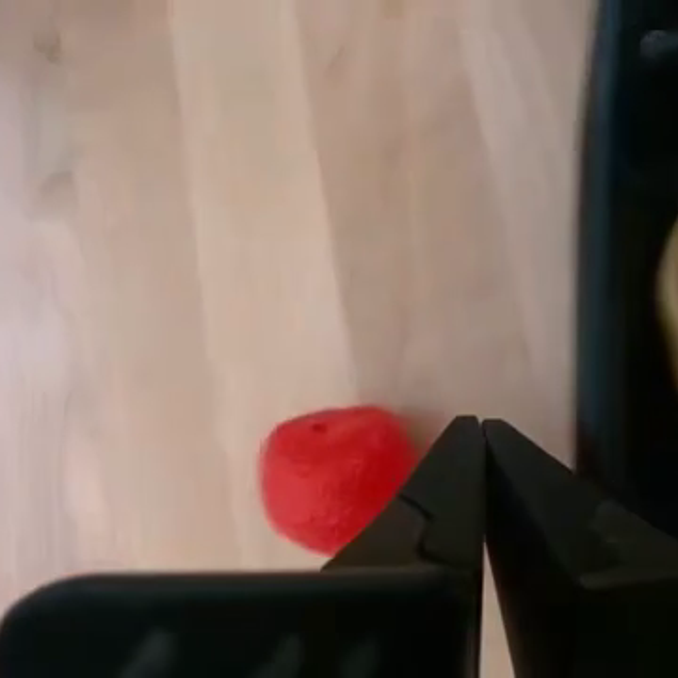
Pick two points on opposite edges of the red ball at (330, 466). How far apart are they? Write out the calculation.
Real span ≈ 3.6 cm
Endpoints: (274, 524), (387, 410)
Span in the image = √((387 - 274)² + (524 - 410)²) = 161 px
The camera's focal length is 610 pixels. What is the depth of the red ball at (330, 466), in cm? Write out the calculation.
Distance = focal length · real span / span in the image = 610 · 3.6 / 161 = 13.6 cm
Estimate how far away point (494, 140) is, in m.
0.16
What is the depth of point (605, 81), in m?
0.11
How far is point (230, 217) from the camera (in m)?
0.19
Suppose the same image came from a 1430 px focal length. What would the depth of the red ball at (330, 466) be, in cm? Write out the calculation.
Distance = focal length · real span / span in the image = 1430 · 3.6 / 161 = 32.0 cm
